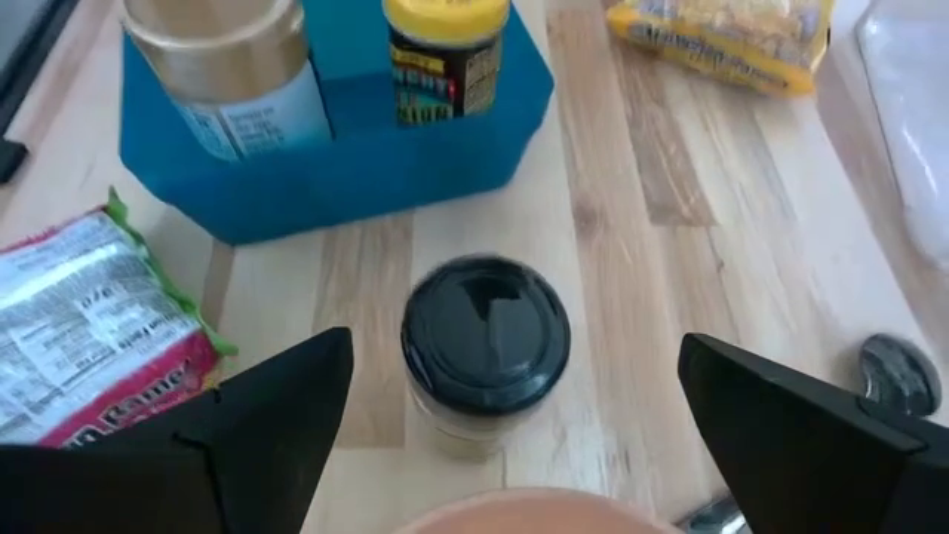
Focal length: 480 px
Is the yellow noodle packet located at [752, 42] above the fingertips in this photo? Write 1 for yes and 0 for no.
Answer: 1.
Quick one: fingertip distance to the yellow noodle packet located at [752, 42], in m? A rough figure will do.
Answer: 0.29 m.
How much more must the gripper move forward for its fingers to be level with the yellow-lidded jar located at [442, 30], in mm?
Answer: 101 mm.
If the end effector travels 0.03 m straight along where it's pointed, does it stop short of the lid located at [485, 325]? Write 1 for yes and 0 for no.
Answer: 0
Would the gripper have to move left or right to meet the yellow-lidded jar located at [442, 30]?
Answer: Left.
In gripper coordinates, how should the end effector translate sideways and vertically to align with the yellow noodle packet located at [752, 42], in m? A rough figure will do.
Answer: 0.16 m to the right, then 0.08 m up.
